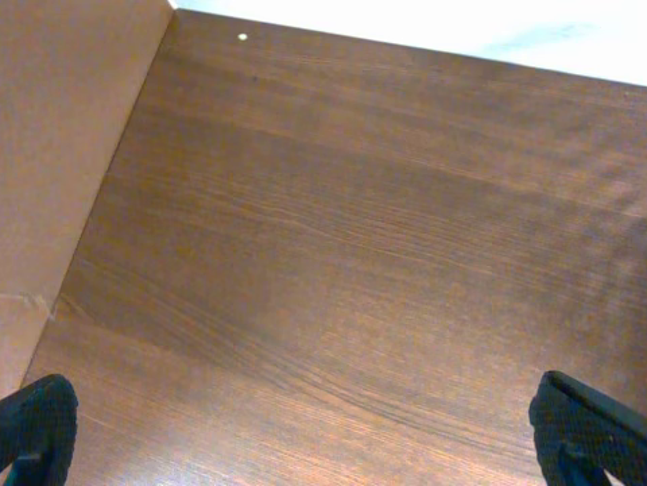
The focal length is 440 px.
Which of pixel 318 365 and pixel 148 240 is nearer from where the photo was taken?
pixel 318 365

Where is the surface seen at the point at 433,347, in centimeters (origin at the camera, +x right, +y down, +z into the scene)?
(11.2, 10.7, 44.7)

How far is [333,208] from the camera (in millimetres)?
497

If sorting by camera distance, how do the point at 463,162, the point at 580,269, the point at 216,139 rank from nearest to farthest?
1. the point at 580,269
2. the point at 463,162
3. the point at 216,139

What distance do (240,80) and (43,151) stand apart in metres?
0.24

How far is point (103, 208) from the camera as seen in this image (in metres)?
0.54

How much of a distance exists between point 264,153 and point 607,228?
15.05 inches

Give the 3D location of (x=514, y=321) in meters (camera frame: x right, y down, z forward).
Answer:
(0.193, 0.080, 0.442)

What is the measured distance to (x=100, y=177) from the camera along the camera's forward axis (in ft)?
1.78

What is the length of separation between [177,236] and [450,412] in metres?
0.36

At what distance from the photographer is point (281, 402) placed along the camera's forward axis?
456mm

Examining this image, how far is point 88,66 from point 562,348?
583 mm

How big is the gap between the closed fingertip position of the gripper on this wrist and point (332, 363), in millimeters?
374

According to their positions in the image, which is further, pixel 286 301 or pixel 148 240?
pixel 148 240

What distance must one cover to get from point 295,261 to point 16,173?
0.964 ft

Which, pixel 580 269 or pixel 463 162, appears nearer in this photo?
pixel 580 269

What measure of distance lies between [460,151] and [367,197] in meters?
0.12

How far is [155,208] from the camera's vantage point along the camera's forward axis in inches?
20.84

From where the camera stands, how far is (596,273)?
441 mm

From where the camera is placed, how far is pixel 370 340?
458 millimetres

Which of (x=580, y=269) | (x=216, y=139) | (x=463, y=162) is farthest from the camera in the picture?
(x=216, y=139)

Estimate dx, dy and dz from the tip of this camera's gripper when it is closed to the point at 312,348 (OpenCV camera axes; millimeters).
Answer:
(-11, 78, 369)

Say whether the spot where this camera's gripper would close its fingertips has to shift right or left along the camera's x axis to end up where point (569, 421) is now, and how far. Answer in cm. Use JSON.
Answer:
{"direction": "right", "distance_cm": 4.9}

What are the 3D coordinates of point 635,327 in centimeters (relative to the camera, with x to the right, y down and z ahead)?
(30.5, 8.2, 42.5)

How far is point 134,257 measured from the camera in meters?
0.52

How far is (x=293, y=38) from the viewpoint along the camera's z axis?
0.56 meters

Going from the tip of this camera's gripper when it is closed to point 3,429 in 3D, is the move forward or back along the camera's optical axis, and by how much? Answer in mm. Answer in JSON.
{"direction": "back", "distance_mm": 28}
